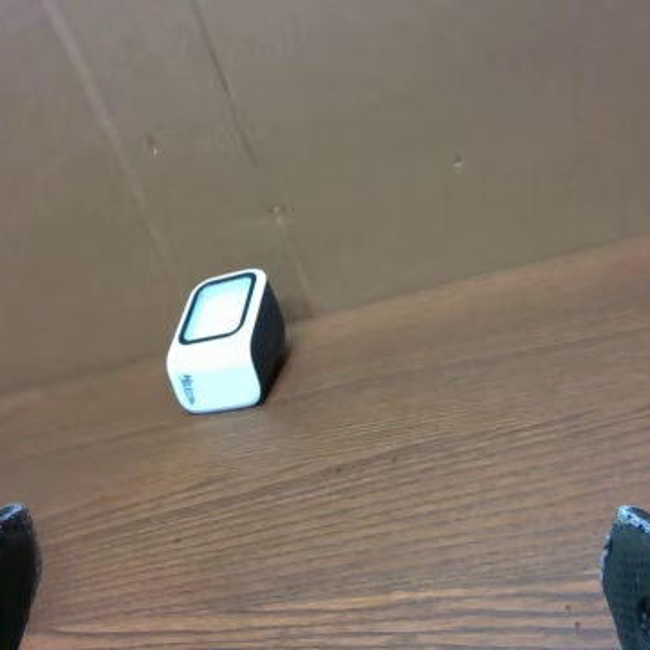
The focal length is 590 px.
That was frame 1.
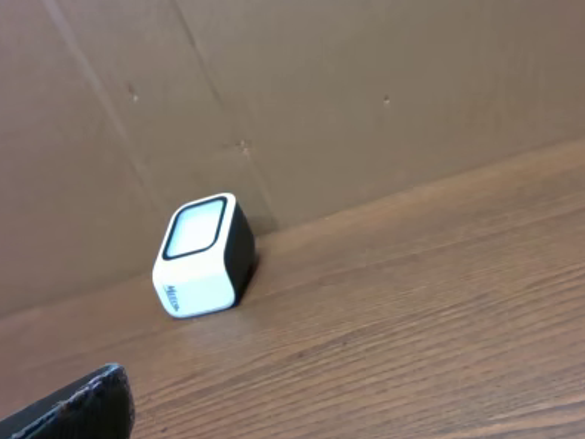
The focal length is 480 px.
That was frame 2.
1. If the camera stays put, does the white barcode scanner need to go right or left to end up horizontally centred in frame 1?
right
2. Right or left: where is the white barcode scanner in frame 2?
left
